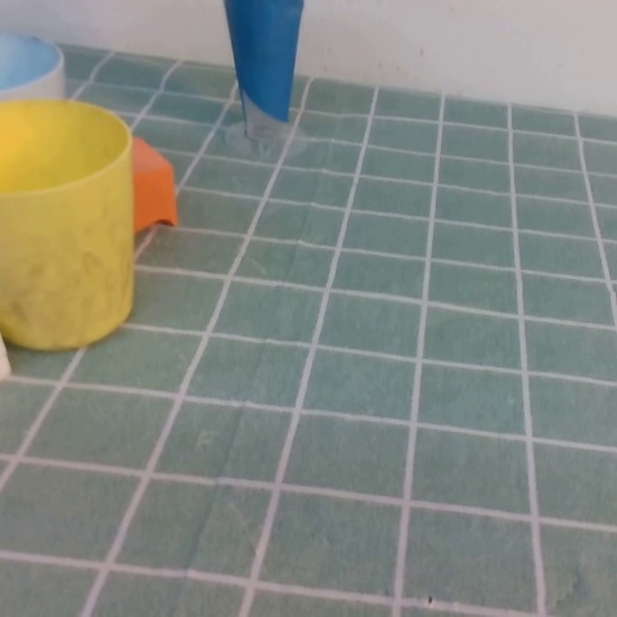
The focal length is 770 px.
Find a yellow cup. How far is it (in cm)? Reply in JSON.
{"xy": [58, 225], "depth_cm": 29.5}
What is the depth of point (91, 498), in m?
0.29
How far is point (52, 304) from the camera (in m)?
0.32
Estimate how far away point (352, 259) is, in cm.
41.2
